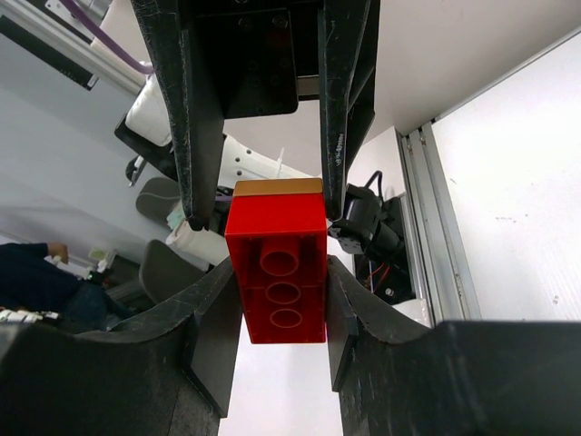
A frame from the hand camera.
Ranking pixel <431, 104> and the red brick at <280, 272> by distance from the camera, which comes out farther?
pixel <431, 104>
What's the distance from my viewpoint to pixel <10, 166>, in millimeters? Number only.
2362
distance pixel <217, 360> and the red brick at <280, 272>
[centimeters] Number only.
3.3
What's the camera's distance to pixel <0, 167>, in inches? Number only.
92.1
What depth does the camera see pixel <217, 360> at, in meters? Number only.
0.096
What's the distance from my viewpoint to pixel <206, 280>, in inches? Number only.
4.3
